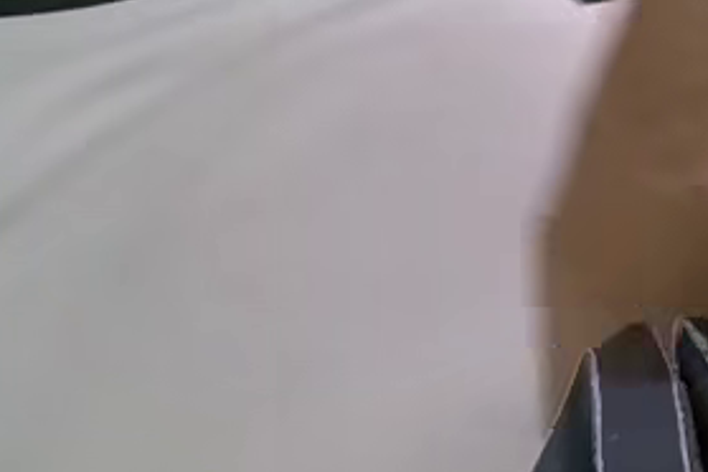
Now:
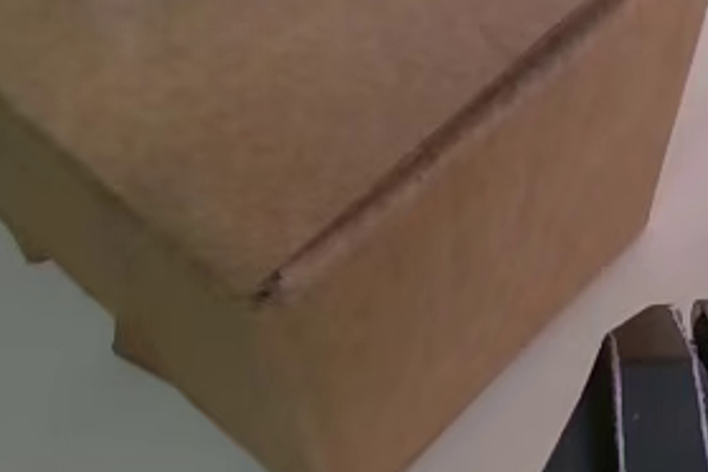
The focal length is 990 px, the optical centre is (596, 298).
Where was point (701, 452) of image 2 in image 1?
on the gripper
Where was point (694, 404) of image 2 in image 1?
on the gripper
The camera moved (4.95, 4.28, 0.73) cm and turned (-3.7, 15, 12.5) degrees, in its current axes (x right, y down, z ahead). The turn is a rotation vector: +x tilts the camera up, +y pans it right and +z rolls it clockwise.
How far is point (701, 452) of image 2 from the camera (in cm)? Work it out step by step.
Same point in image 1: it moves with the camera, so can't triangulate
Depth ≈ 6.7 cm
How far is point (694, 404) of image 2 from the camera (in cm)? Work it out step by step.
Same point in image 1: it moves with the camera, so can't triangulate
Depth ≈ 7.1 cm
